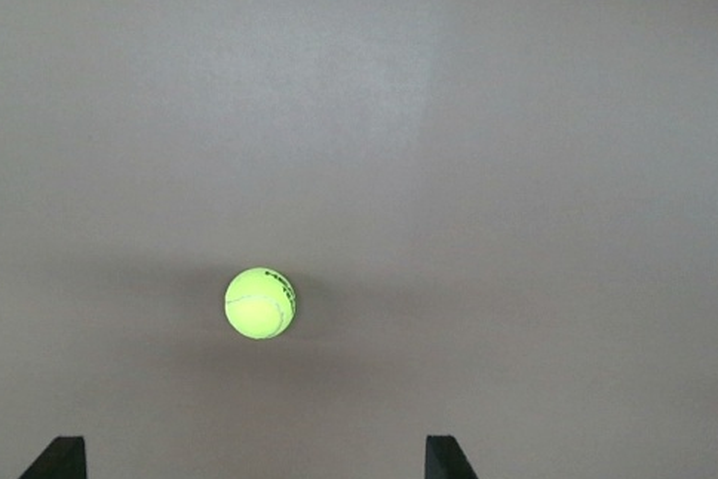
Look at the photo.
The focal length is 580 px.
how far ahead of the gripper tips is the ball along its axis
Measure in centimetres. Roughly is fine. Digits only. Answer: 33
